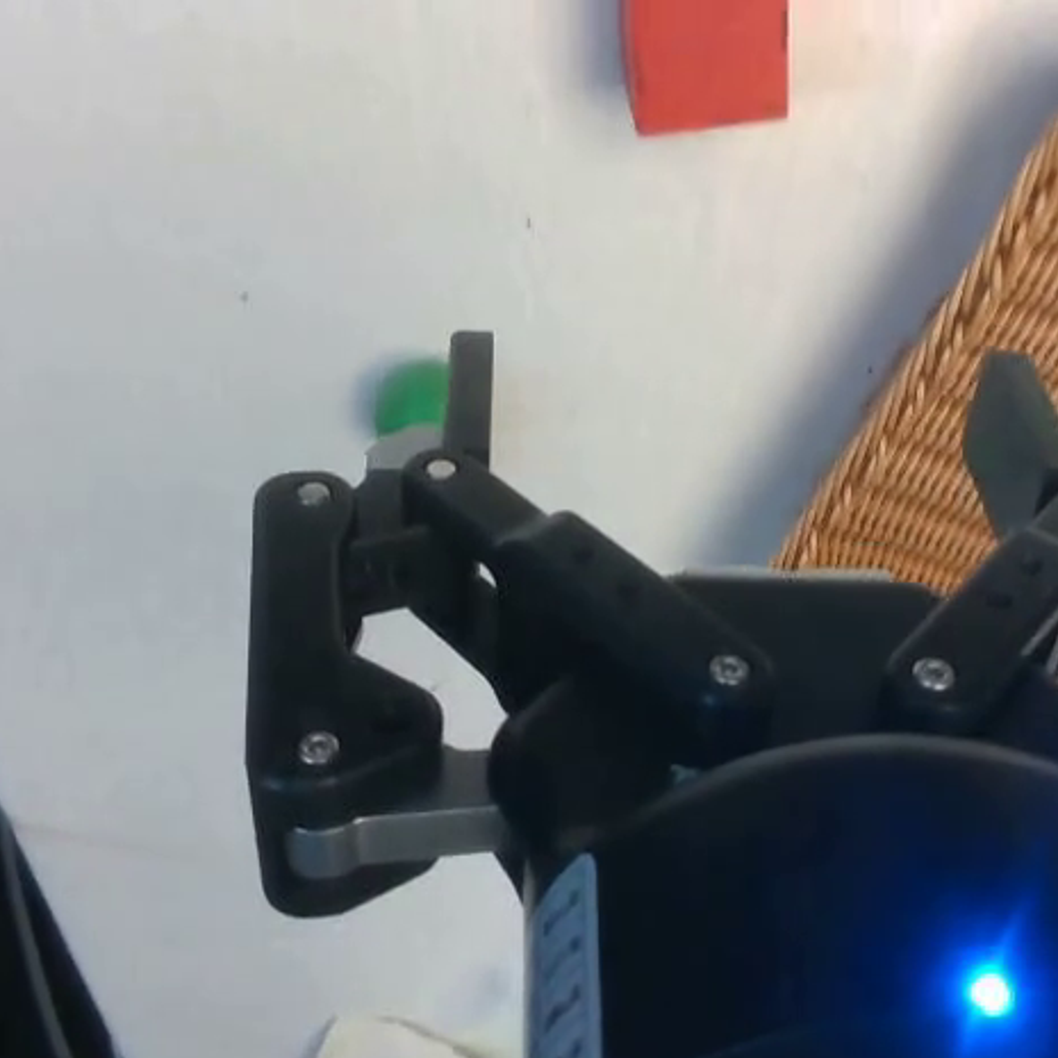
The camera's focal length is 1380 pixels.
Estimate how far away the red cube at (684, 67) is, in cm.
43.4
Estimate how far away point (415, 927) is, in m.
0.796
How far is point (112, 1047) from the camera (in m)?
0.857
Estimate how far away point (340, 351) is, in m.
0.555
